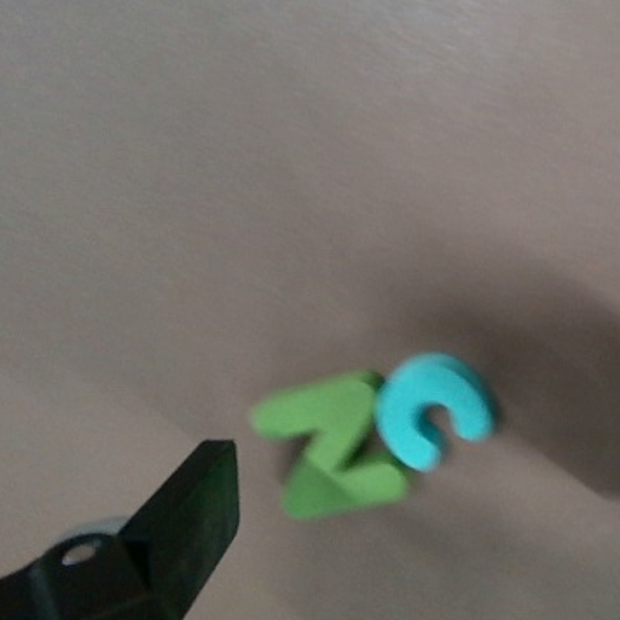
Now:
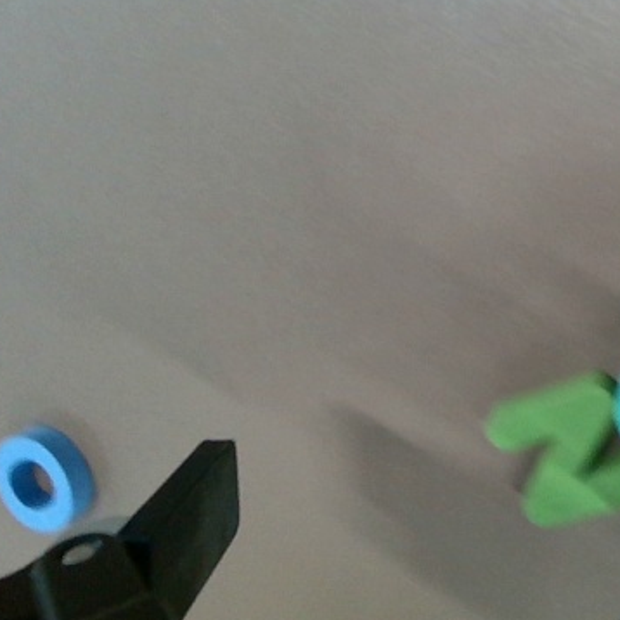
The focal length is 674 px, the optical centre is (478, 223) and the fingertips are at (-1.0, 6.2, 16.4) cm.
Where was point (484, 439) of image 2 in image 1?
[252, 429]
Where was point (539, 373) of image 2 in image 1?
[314, 367]
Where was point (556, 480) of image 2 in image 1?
[316, 474]
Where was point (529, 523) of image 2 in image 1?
[284, 516]
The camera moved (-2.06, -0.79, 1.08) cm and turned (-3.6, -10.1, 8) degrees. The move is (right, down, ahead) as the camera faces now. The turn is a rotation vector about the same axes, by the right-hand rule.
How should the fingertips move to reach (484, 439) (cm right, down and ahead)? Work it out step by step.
In image 1: (252, 429)
Lens distortion: small
With the camera's turn undone = (252, 429) rotated by (3.6, 10.1, -8) degrees = (406, 396)
Parallax in x = 406 - 484 = -78 px
Pixels from centre = 406 - 478 = -72 px
Depth = (focal length * move right - pixels from centre * move ahead) / parallax = (674 * (-2.06) - (-72) * 1.08) / (-78) = (-1388.44 - (-77.76)) / (-78) = -1310.68 / (-78) = 16.8 cm
Right of the camera = (x - centre x) * depth / focal length = (484 - 478) * 16.8 / 674 = 0.1 cm
Down from the camera = (y - centre y) * depth / focal length = (439 - 223) * 16.8 / 674 = 5.4 cm
From the fingertips = (right, down, depth) - fingertips = (0.1, 5.4, 16.8) - (-1.0, 6.2, 16.4) = (1.1, -0.8, 0.4) cm
Between the fingers? yes
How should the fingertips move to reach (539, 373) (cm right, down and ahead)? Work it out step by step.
In image 1: (314, 367)
Lens distortion: small
With the camera's turn undone = (314, 367) rotated by (3.6, 10.1, -8) degrees = (455, 333)
Parallax in x = 455 - 539 = -84 px
Pixels from centre = 455 - 478 = -23 px
Depth = (focal length * move right - pixels from centre * move ahead) / parallax = (674 * (-2.06) - (-23) * 1.08) / (-84) = (-1388.44 - (-24.84)) / (-84) = -1363.6 / (-84) = 16.2 cm
Right of the camera = (x - centre x) * depth / focal length = (539 - 478) * 16.2 / 674 = 1.5 cm
Down from the camera = (y - centre y) * depth / focal length = (373 - 223) * 16.2 / 674 = 3.6 cm
From the fingertips = (right, down, depth) - fingertips = (1.5, 3.6, 16.2) - (-1.0, 6.2, 16.4) = (2.5, -2.6, -0.2) cm
Between the fingers? no
